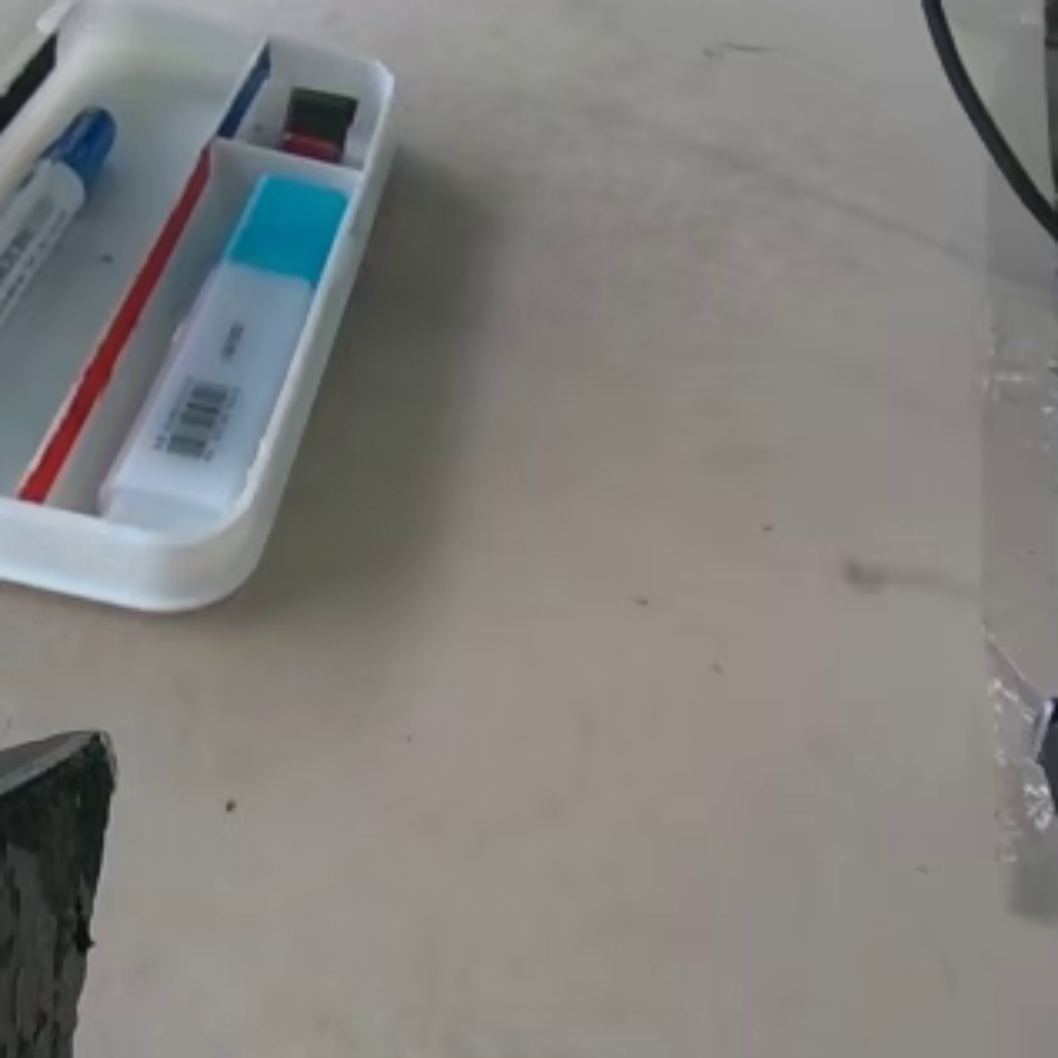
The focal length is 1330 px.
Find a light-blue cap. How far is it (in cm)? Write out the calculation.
Location: (285, 235)
Opposite edges: (246, 216), (336, 240)
Size in pixels = sqrt((336 - 246)**2 + (240 - 216)**2) = 93 px
Real size ~ 2.0 cm
Distance from the camera = focal length * real size / size in pixels = 1330 * 2.0 / 93 = 28.6 cm
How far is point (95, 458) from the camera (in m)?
0.243
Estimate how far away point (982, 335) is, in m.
0.333
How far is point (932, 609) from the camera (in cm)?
26.0
